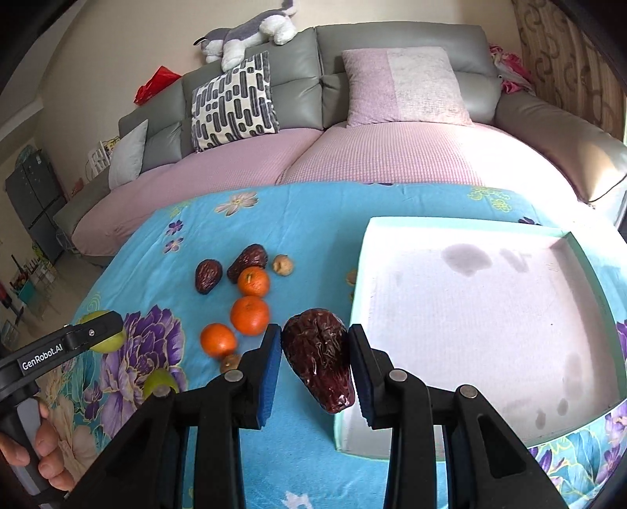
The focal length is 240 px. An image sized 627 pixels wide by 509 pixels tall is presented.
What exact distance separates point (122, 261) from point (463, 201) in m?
0.620

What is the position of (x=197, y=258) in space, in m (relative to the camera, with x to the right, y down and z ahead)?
(-0.171, -0.017, 0.330)

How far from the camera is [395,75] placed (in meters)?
0.540

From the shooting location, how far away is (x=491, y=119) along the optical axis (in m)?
0.585

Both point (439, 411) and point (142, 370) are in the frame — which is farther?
point (142, 370)

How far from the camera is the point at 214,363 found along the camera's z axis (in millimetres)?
207

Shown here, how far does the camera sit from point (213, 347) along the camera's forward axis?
0.196m

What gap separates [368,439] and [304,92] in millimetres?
1066

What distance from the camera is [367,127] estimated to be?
59.5 cm

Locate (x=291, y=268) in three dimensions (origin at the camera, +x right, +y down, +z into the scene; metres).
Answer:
(-0.023, -0.001, 0.270)

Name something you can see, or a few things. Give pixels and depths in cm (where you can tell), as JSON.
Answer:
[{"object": "shallow white tray", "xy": [580, 251]}, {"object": "wrinkled dark-red date", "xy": [319, 362], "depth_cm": 10.6}]

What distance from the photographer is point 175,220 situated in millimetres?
432

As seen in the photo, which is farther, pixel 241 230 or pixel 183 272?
pixel 241 230

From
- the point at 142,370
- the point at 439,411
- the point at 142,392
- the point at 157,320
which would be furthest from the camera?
the point at 157,320

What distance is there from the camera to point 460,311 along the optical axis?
189 millimetres

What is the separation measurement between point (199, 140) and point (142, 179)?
44.1 centimetres

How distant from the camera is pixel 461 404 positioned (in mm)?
57

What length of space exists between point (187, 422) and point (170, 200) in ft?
2.325
